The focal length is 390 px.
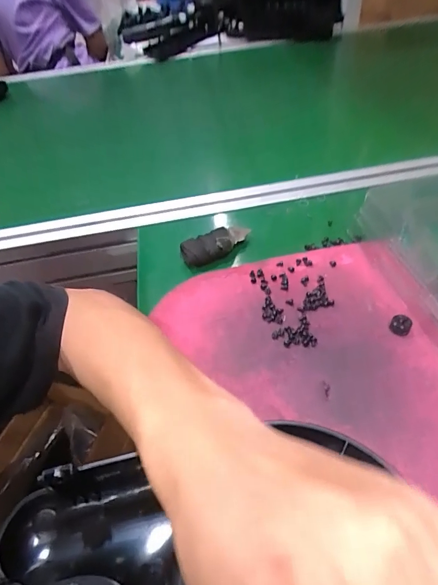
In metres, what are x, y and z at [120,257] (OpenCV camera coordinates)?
(-0.119, -0.042, 0.468)

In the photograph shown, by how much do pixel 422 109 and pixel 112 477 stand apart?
1183 millimetres

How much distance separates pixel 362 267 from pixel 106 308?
221mm

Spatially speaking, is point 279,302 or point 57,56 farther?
point 57,56

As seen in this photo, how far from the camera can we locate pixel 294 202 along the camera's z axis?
437 mm

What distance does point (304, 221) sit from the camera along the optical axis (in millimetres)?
415

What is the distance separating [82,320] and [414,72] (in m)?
1.042

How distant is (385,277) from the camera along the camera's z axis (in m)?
0.327

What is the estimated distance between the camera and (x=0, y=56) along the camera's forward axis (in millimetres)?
1234

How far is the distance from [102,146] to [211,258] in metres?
0.961

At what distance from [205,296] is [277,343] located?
0.247 feet

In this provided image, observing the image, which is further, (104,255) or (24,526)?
(104,255)

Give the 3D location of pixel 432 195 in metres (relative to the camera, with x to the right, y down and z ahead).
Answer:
(0.192, -0.087, 0.346)

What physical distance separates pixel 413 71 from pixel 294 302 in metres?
0.923

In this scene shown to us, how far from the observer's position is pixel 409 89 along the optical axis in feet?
3.216

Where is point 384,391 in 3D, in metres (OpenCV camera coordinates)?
(0.113, 0.068, 0.263)

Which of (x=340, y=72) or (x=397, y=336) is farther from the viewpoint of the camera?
(x=340, y=72)

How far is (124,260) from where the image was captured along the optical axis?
18.61 inches

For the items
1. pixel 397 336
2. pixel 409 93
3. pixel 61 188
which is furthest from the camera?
pixel 61 188

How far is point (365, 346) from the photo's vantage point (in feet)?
0.948

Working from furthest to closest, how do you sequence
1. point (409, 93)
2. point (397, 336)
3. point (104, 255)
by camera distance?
1. point (409, 93)
2. point (104, 255)
3. point (397, 336)

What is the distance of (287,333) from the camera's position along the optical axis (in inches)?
11.89

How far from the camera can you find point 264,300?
12.90 inches
